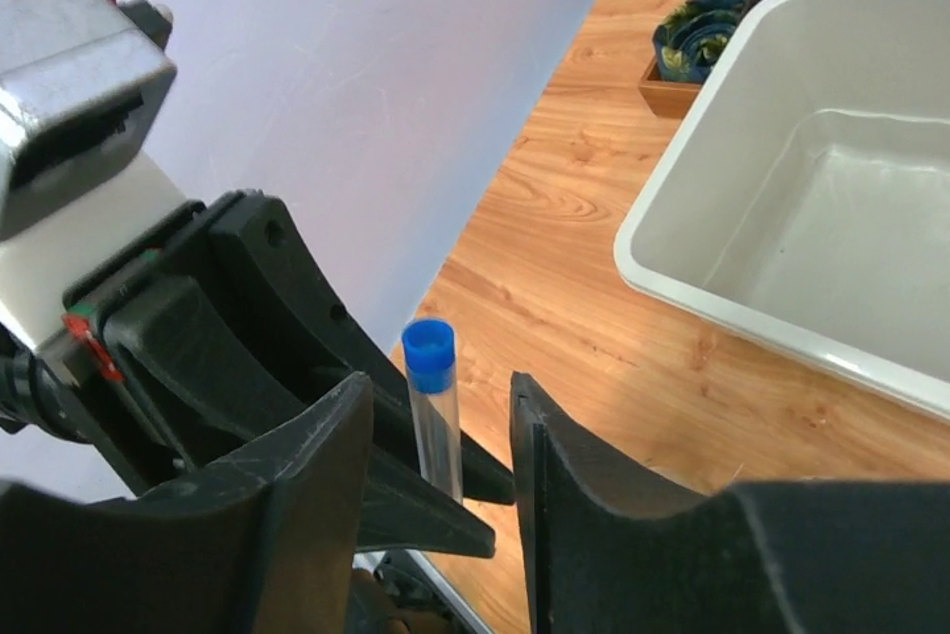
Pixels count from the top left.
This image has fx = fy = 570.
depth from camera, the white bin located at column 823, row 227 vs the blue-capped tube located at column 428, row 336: farther
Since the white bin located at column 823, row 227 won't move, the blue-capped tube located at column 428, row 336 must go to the right in the image to meet it.
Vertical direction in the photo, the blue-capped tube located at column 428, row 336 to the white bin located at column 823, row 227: up.
